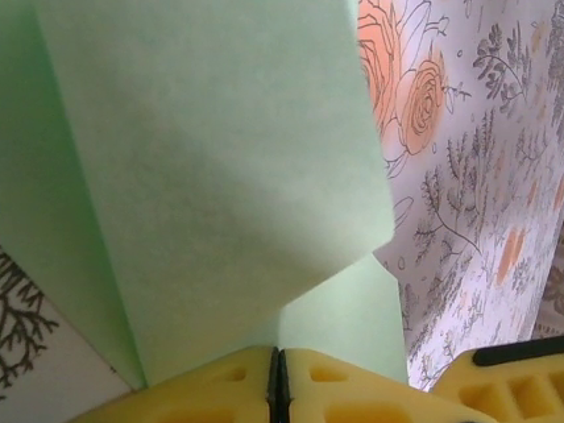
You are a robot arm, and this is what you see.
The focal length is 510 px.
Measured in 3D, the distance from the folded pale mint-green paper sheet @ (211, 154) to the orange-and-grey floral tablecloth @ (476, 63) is 0.136 metres.
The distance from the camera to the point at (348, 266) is 0.099 metres.
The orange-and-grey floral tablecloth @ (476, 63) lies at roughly 0.173 metres from the camera.
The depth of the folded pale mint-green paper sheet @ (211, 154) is 0.069 metres.
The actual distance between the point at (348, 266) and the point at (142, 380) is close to 0.043 metres.
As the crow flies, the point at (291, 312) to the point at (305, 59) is 0.045 metres.
